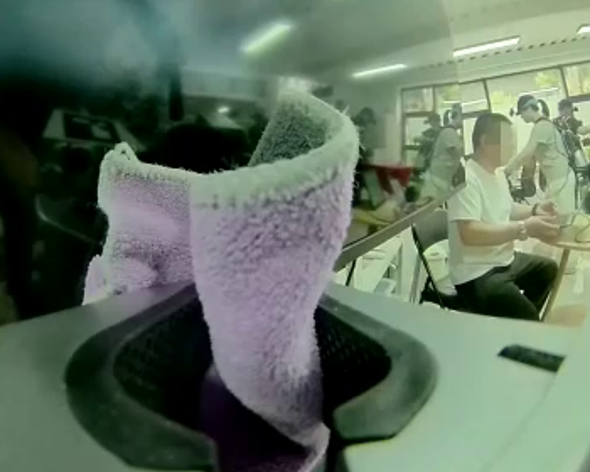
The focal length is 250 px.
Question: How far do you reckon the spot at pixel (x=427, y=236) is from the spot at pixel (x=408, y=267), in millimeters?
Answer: 421mm

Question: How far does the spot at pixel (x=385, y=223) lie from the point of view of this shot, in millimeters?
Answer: 274mm

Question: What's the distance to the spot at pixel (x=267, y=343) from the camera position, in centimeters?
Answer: 6.7cm

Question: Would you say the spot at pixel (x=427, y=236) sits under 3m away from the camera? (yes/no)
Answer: yes

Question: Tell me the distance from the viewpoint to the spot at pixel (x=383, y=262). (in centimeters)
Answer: 136.9cm

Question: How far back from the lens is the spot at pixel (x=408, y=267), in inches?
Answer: 72.0in

